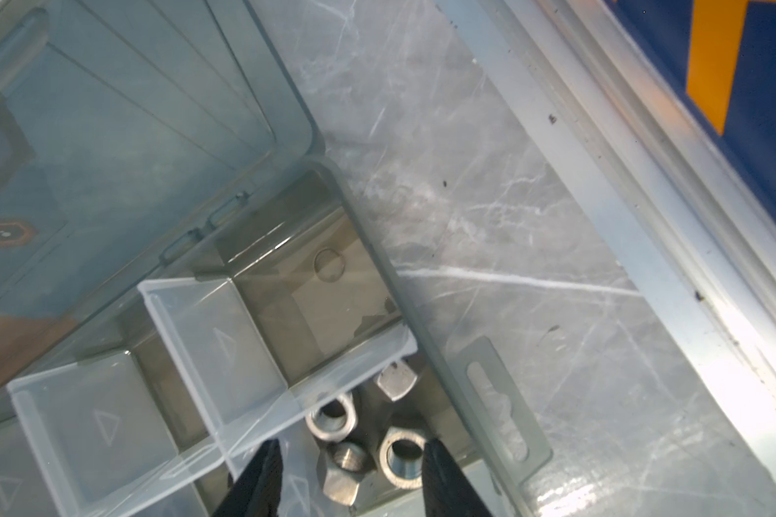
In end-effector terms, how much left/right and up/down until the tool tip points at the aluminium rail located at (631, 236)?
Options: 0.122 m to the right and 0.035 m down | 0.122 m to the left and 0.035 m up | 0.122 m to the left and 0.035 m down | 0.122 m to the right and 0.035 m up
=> 0.122 m to the right and 0.035 m up
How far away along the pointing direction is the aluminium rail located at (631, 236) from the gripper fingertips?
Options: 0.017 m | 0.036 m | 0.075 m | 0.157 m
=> 0.075 m
